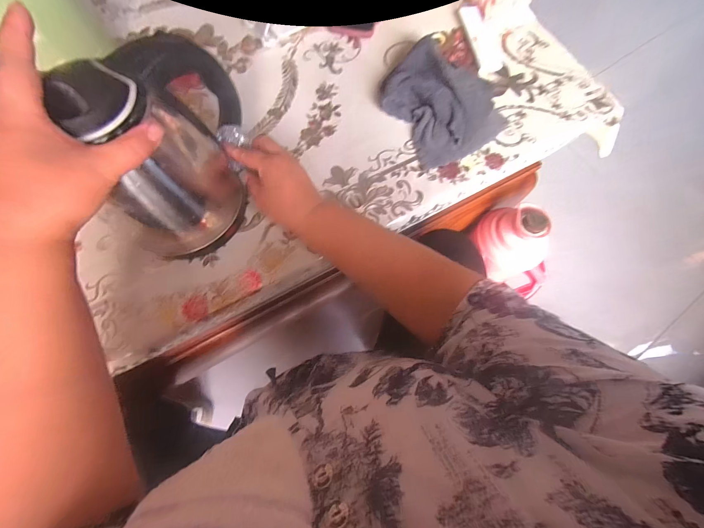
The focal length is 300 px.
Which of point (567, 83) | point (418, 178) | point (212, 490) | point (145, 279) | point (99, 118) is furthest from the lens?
point (567, 83)

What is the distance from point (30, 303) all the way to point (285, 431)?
18.9cm

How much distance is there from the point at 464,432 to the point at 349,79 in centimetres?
50.8

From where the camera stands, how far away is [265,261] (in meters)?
0.39

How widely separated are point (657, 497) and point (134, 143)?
0.38 metres

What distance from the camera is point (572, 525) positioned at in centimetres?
13.0

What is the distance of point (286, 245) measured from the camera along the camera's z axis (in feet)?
1.31

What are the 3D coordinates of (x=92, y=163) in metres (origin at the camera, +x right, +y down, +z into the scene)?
(-0.186, -0.072, 0.214)

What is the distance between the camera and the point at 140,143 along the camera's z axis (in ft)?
0.78

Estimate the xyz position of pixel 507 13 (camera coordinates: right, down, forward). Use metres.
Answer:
(0.275, -0.443, 0.528)

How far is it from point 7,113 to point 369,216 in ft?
1.10

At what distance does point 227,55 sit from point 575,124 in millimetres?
579

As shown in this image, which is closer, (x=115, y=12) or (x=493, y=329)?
(x=493, y=329)

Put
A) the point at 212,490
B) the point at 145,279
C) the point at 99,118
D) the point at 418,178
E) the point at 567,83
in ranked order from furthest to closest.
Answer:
the point at 567,83
the point at 418,178
the point at 145,279
the point at 99,118
the point at 212,490

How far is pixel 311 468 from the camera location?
0.20 meters

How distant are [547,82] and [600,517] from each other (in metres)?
0.60

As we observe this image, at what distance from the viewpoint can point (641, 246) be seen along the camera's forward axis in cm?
125.2

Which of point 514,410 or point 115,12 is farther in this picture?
point 115,12

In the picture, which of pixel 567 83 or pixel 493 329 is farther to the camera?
pixel 567 83

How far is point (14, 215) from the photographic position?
19.2 cm

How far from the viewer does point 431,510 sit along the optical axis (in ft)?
0.50

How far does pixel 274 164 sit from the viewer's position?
34.5cm

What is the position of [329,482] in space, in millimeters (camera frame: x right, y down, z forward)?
(-14, 139, 190)
